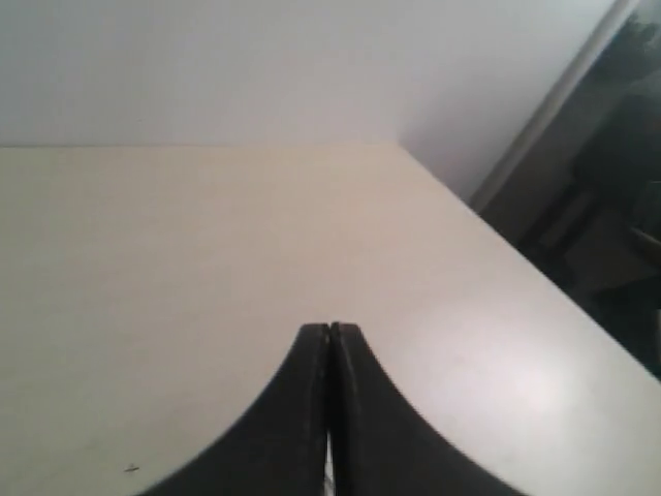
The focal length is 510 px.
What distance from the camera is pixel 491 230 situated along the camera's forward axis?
0.941 metres

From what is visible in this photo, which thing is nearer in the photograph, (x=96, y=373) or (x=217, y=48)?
(x=96, y=373)

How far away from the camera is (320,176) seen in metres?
0.823

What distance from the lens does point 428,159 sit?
1.161 metres

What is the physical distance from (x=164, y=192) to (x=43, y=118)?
5.89 inches

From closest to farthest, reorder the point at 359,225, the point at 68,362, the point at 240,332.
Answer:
the point at 68,362, the point at 240,332, the point at 359,225

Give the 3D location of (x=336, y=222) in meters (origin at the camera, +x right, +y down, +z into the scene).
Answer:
(0.011, -0.003, 0.739)

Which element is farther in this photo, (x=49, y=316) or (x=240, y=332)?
(x=240, y=332)

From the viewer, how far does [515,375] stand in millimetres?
641

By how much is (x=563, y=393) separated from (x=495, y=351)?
0.099m

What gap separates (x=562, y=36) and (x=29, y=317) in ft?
3.720

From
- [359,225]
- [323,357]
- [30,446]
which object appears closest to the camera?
[323,357]

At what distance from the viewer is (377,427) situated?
0.075m

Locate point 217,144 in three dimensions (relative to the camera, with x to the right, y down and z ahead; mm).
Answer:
(-164, -119, 749)

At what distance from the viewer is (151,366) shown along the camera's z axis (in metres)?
0.441

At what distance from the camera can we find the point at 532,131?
1318 mm

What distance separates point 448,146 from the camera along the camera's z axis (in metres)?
1.169

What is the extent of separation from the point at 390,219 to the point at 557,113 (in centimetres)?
72.7

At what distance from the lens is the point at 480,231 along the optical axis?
36.11 inches

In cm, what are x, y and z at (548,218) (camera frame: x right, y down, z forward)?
(81.1, -2.4, 188.3)

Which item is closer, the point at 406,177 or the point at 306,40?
the point at 306,40

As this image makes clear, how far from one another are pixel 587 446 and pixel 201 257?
49.3 cm

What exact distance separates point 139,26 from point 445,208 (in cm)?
59.1
